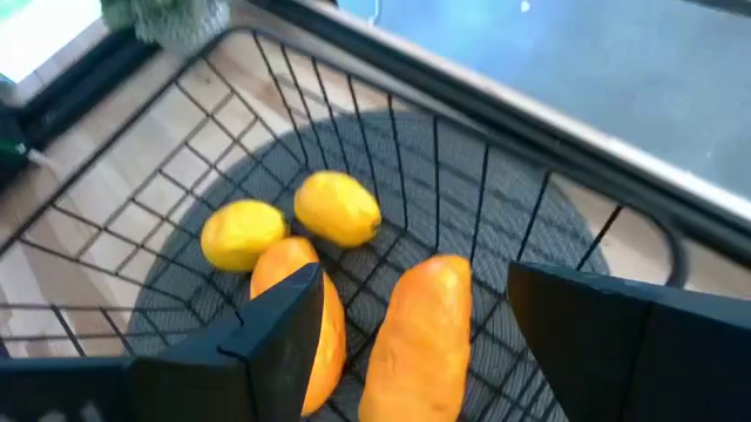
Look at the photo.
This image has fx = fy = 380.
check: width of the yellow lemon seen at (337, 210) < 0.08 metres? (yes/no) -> Yes
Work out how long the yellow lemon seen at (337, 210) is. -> 0.066 metres
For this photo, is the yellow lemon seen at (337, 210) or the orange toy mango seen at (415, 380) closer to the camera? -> The orange toy mango
